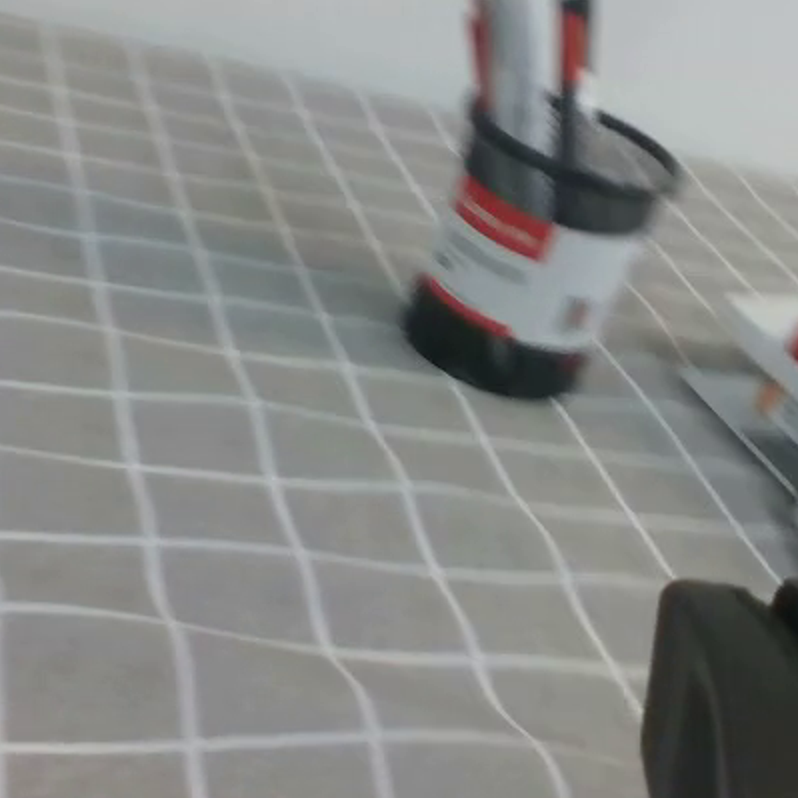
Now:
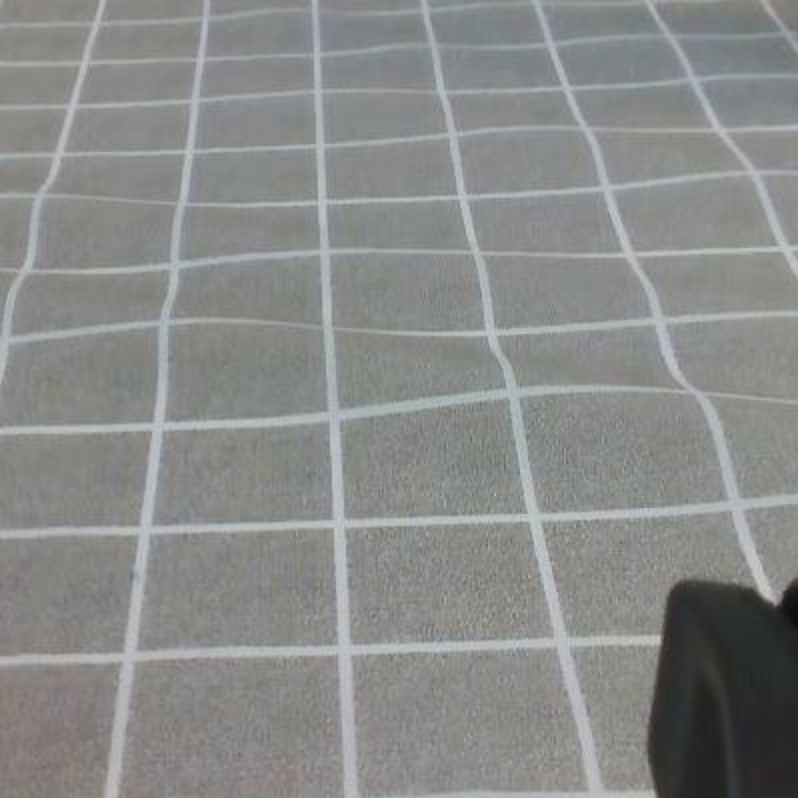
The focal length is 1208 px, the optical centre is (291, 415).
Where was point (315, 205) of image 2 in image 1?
out of view
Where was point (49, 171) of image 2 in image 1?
out of view
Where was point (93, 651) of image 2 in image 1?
out of view
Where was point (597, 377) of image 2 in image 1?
[82, 597]
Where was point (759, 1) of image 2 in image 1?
[282, 233]
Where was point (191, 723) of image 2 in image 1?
out of view
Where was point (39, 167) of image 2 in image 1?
out of view
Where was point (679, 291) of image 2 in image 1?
[173, 512]
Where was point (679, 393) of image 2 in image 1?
[157, 621]
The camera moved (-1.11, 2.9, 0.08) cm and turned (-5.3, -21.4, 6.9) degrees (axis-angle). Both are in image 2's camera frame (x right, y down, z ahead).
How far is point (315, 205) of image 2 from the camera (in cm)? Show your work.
Match in image 1: out of view, so can't triangulate
Depth by eye ≈ 41.4 cm
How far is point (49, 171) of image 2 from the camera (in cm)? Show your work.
Match in image 1: out of view, so can't triangulate
Depth by eye ≈ 44.1 cm
